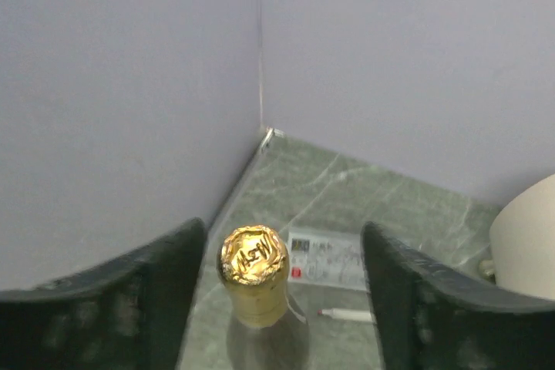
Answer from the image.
Operator: Looking across the image horizontally, which side of the gripper fingers is the white tag on?
Robot: Right
Operator: Relative to the gripper, is the bottle on the right or the left in this photo?
Robot: Left
